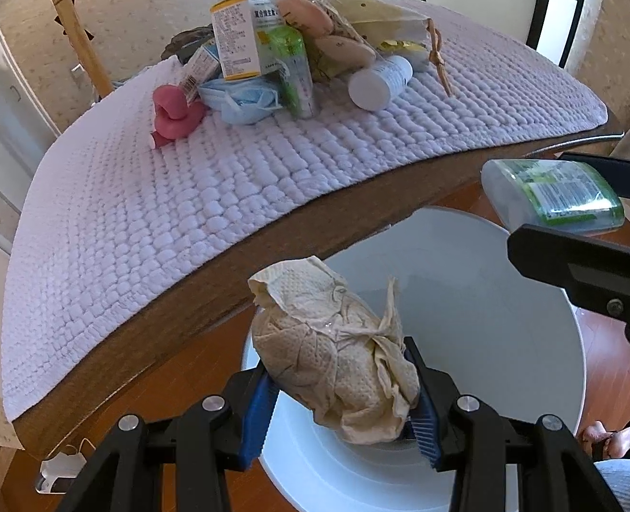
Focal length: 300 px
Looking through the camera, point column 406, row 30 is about 14 cm away.
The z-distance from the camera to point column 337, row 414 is 8 cm.
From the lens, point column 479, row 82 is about 20 cm away.
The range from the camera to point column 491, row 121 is 17 cm.
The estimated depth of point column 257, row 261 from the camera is 15 cm.
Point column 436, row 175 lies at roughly 16 cm from the camera.
